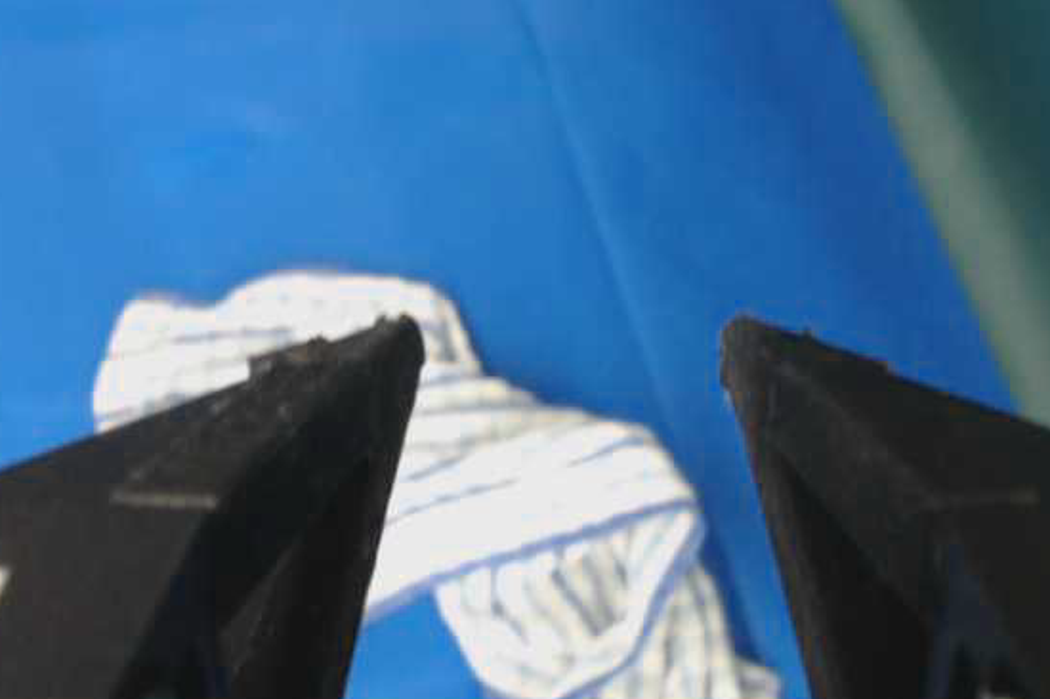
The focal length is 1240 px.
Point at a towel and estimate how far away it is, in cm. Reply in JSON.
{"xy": [527, 520], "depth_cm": 46.1}
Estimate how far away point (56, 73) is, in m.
0.539
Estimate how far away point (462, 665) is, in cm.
46.6
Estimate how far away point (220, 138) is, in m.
0.538
